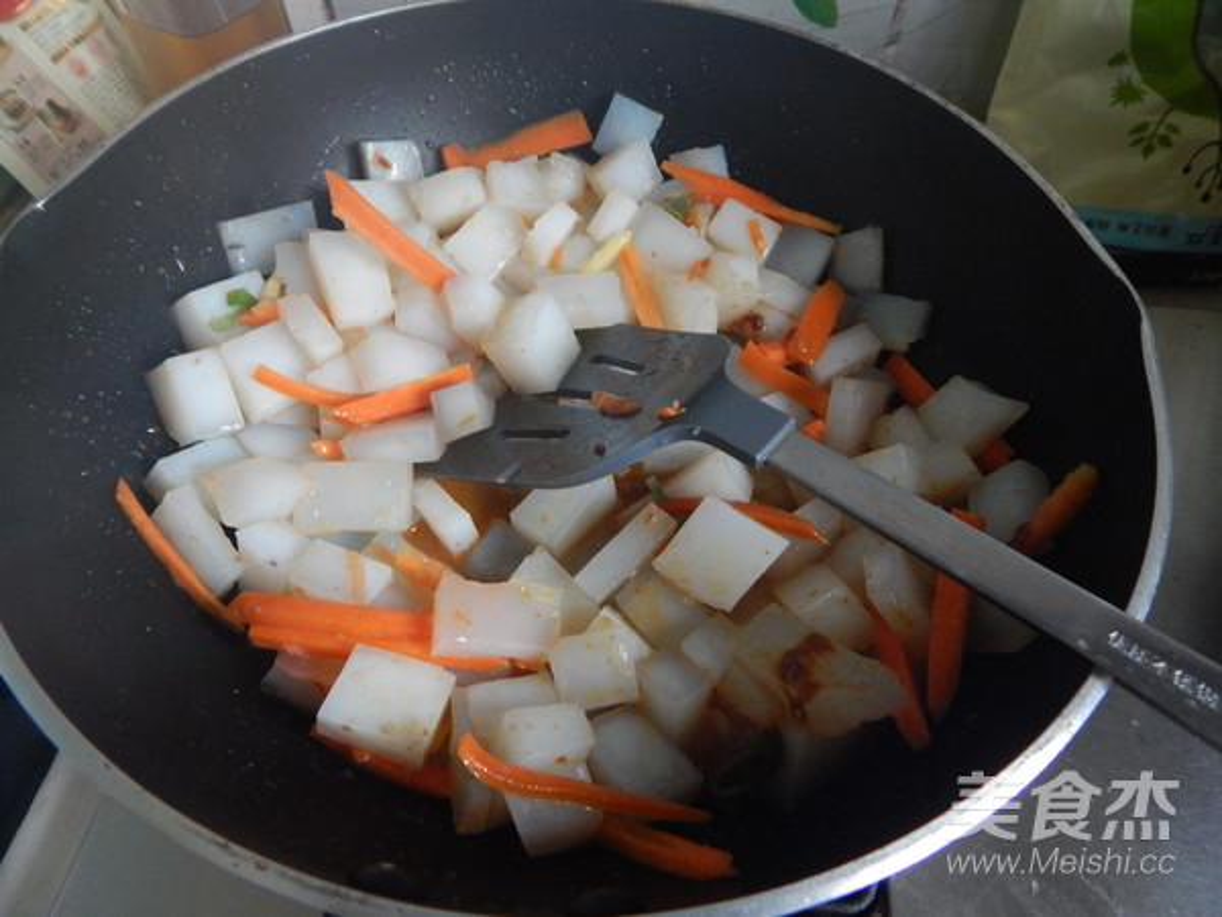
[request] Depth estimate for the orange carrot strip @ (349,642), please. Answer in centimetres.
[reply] 29.1 centimetres
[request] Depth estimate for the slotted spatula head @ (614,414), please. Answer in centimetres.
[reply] 30.4 centimetres
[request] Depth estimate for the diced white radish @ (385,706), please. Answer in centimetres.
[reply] 28.1 centimetres
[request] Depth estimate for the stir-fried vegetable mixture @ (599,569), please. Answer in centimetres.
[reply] 30.4 centimetres
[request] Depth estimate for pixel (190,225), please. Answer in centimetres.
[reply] 33.0 centimetres
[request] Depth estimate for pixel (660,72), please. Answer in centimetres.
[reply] 35.5 centimetres
